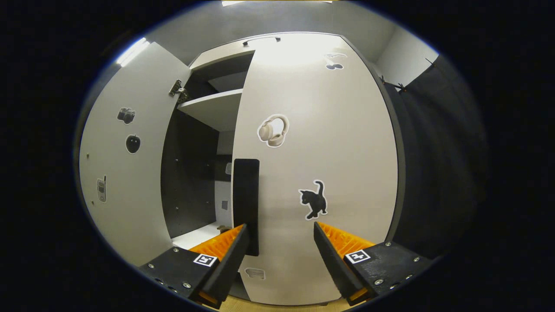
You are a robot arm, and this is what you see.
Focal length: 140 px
* **more distant: the spot at (228,213) or the spot at (293,68):** spot at (228,213)
* **farther item, the spot at (369,190) vs the spot at (293,101):** spot at (293,101)
* **3D dist the spot at (293,101) to the spot at (293,68) (mm):** 98
* **the spot at (260,183) distance from viewpoint (mm):** 191
* **depth of the spot at (275,202) (mm):** 183
